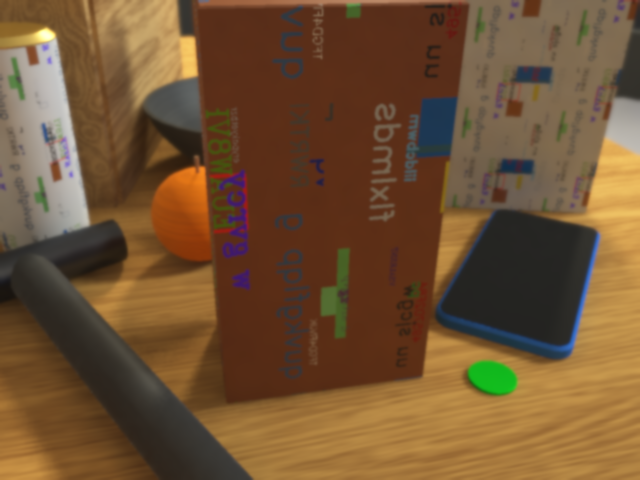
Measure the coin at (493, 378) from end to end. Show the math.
Physical size ≈ 2.3 cm
Edges: (468, 370), (516, 386)
Size in pixels = √((516 - 468)² + (386 - 370)²) = 51 px
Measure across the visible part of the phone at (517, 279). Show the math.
Physical size ≈ 7.1 cm
Edges: (460, 266), (585, 296)
Size in pixels = √((585 - 460)² + (296 - 266)²) = 129 px
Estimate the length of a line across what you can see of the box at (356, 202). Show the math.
Physical size ≈ 9.5 cm
Edges: (207, 202), (444, 202)
Size in pixels = 444 - 207 = 237 px
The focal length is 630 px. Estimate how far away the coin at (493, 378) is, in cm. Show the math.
Distance = focal length · physical size / size in pixels = 630 · 2.3 / 51 = 28.4 cm
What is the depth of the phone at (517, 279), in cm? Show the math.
Distance = focal length · physical size / size in pixels = 630 · 7.1 / 129 = 34.7 cm
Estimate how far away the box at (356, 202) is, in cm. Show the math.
Distance = focal length · physical size / size in pixels = 630 · 9.5 / 237 = 25.3 cm
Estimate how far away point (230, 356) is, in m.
0.271
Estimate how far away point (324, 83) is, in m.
0.222
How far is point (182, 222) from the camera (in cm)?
36.0
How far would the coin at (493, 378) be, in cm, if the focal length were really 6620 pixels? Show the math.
Distance = focal length · physical size / size in pixels = 6620 · 2.3 / 51 = 298.5 cm
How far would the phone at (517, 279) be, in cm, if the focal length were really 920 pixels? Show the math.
Distance = focal length · physical size / size in pixels = 920 · 7.1 / 129 = 50.6 cm
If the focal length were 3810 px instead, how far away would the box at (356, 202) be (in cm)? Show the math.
Distance = focal length · physical size / size in pixels = 3810 · 9.5 / 237 = 152.7 cm
